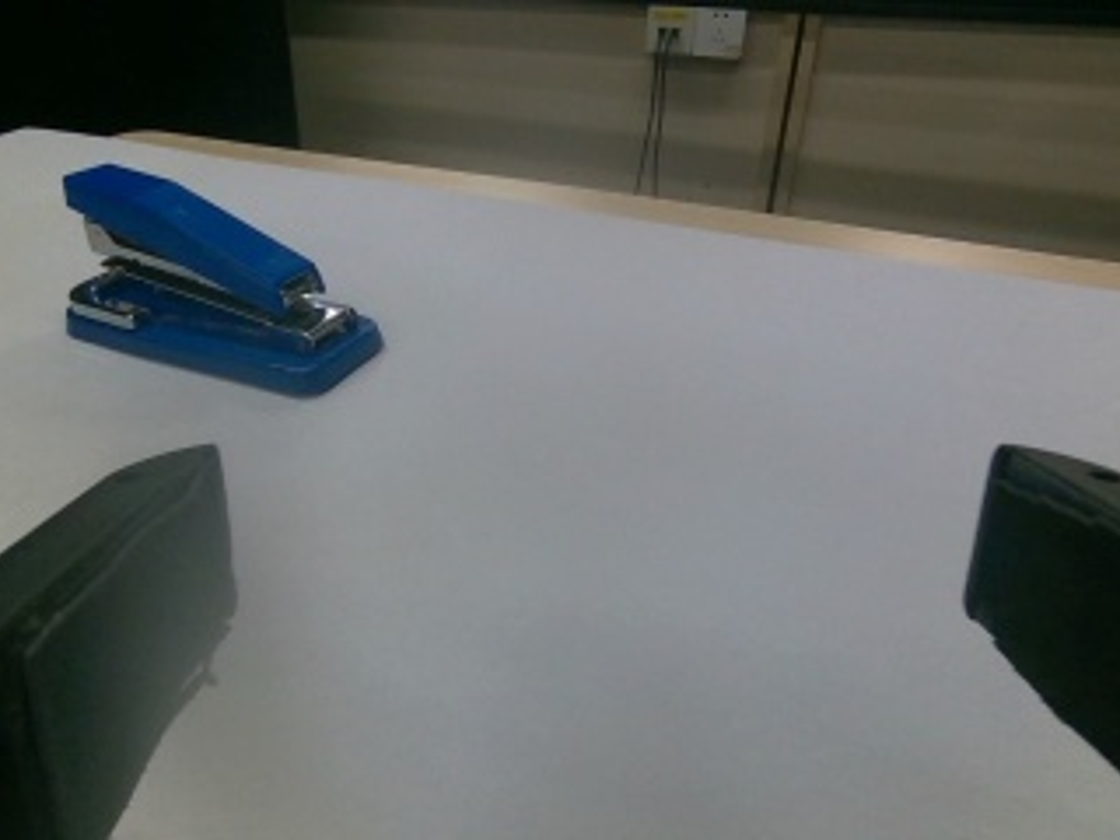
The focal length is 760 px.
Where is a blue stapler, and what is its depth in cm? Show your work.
Pixel: (204, 302)
Endpoints: (192, 367), (235, 219)
Apparent span = sqrt((235 - 192)**2 + (367 - 219)**2) = 154 px
Actual span ~ 5.8 cm
Distance = focal length * actual span / apparent span = 760 * 5.8 / 154 = 28.6 cm
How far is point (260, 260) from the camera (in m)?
0.277
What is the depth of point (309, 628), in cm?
18.6
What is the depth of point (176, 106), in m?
1.103
